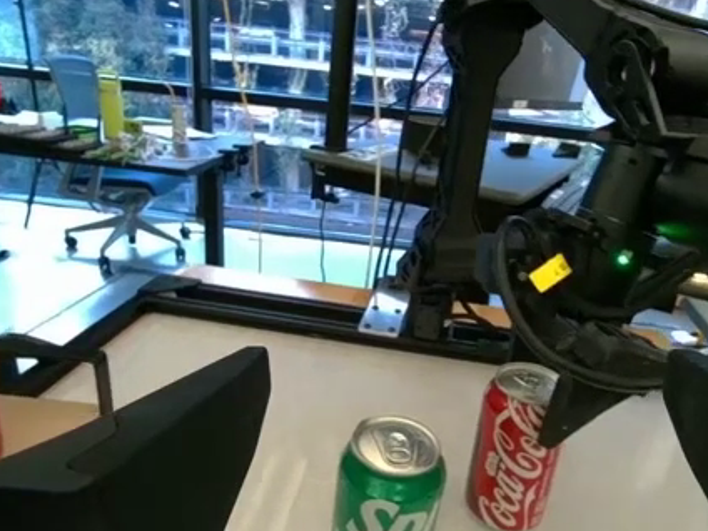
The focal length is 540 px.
Tell me how far into the scene the Sprite can at 388,493 sits, measured from the camera. (Unit: m) No need to be exact. -> Roughly 0.29 m
depth of the Coca-Cola can at 518,451
(Unit: m) No need to be exact. -> Roughly 0.37 m
1.6 m — is the point at 114,9 closer than that to the camera? -> Nope
farther from camera: the point at 358,311 or the point at 232,96? -> The point at 232,96
